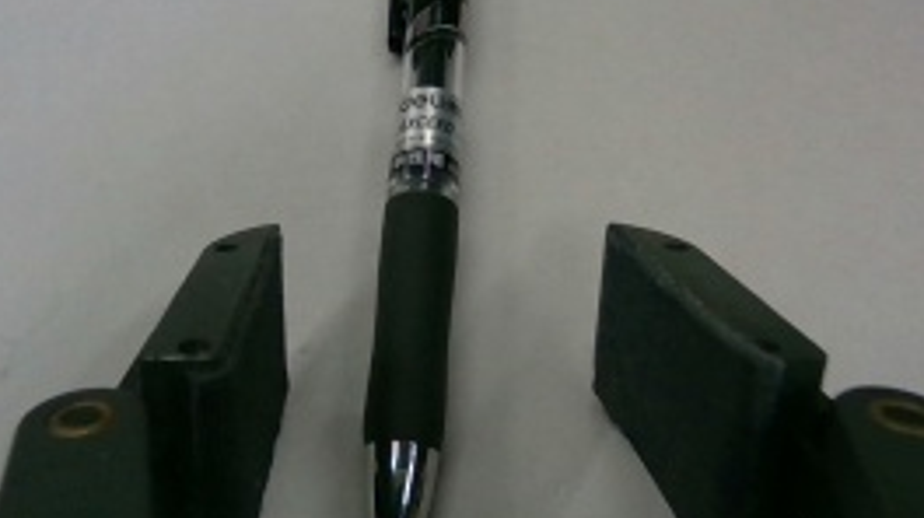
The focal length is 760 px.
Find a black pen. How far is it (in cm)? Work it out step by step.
Pixel: (421, 180)
Endpoints: (387, 209), (457, 213)
Size in pixels = sqrt((457 - 387)^2 + (213 - 209)^2) = 70 px
True size ≈ 1.1 cm
Distance = focal length * true size / size in pixels = 760 * 1.1 / 70 = 11.9 cm
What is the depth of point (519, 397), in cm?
11.3
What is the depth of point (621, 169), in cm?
13.2
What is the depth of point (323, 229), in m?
0.13
